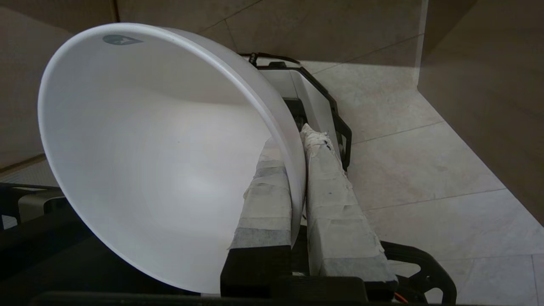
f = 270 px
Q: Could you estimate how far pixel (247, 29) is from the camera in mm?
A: 1137
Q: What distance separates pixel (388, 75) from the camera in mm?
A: 1060
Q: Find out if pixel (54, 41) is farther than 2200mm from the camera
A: no
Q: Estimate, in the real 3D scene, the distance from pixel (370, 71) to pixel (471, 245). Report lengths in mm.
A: 924
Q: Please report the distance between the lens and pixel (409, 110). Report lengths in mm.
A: 1091
